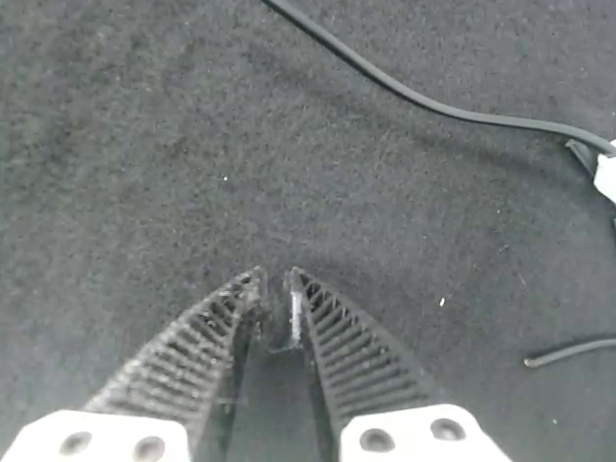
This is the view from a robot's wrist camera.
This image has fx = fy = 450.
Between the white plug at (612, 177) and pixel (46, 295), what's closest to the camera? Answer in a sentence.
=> Between the white plug at (612, 177) and pixel (46, 295), the one closer to the camera is pixel (46, 295).
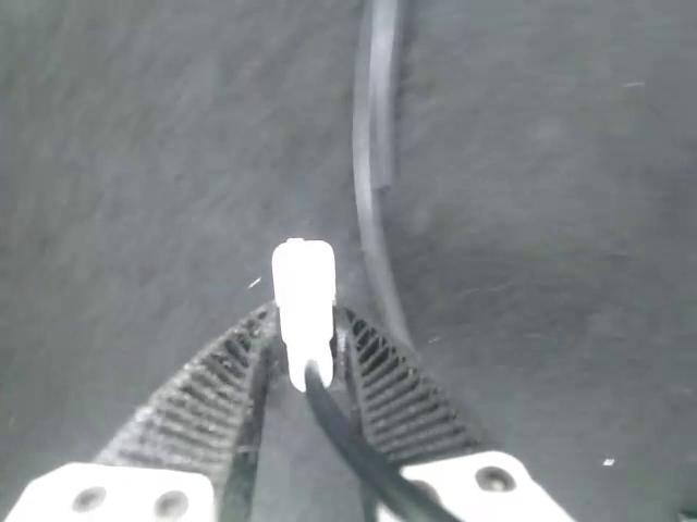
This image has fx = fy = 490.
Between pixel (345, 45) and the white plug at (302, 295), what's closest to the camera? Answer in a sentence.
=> Between pixel (345, 45) and the white plug at (302, 295), the one closer to the camera is the white plug at (302, 295).
